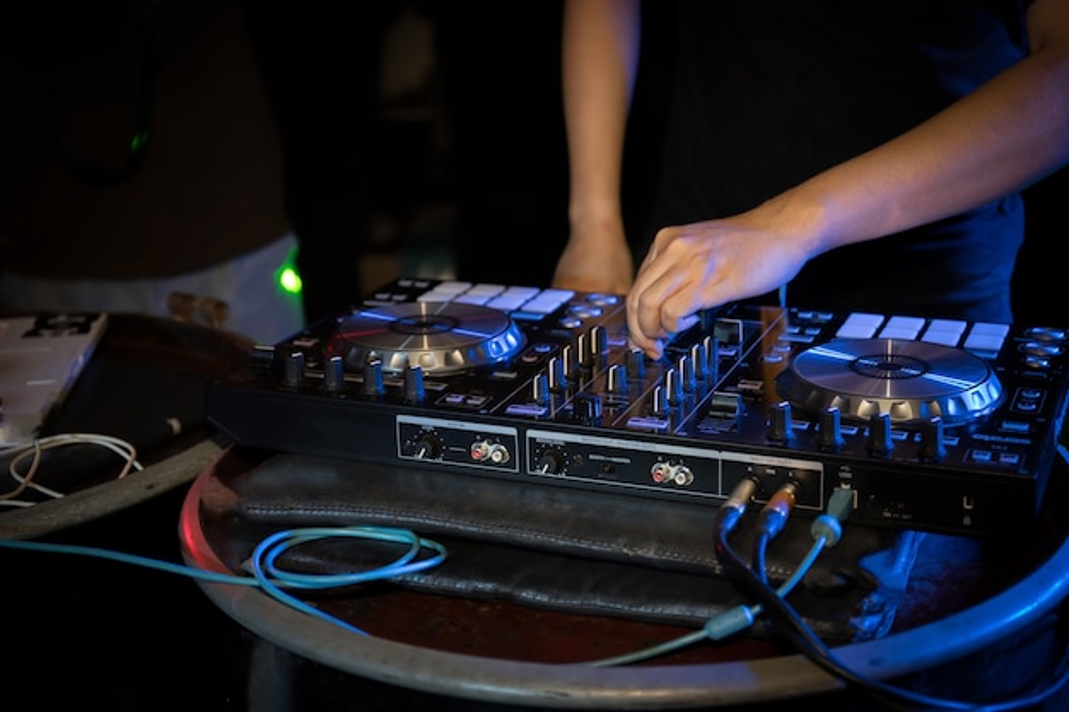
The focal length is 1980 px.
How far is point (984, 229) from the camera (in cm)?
171.8
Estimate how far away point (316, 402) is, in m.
1.362
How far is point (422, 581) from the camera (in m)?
1.271
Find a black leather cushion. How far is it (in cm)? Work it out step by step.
Position in the image: (555, 542)
Opposite edges: (207, 501), (904, 588)
Span in the image = sqrt((904 - 207)^2 + (588 - 501)^2) = 702 px
Physical span ≈ 45.0 cm
Depth = focal length * physical span / span in the image = 1980 * 45.0 / 702 = 126.9 cm
